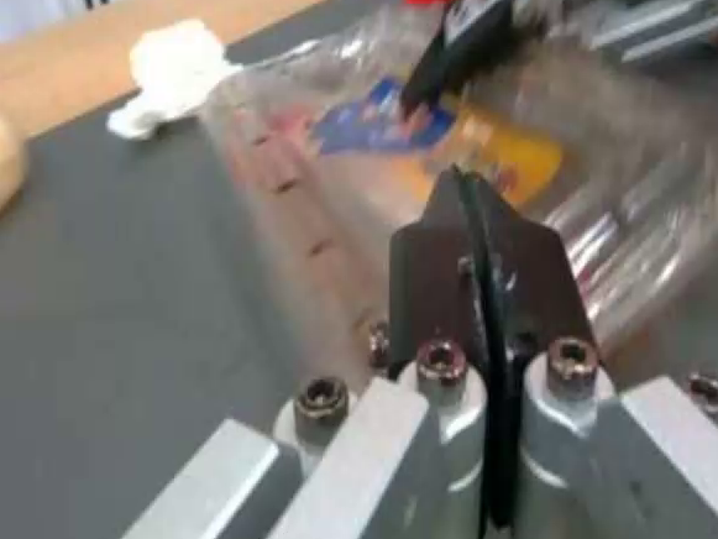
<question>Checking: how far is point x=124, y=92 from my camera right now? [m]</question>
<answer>0.41 m</answer>
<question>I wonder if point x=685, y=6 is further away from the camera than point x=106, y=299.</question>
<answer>no</answer>
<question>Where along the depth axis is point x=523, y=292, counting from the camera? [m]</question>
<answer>0.11 m</answer>
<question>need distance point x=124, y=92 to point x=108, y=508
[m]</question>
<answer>0.29 m</answer>
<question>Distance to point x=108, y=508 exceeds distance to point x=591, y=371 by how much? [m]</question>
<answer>0.08 m</answer>
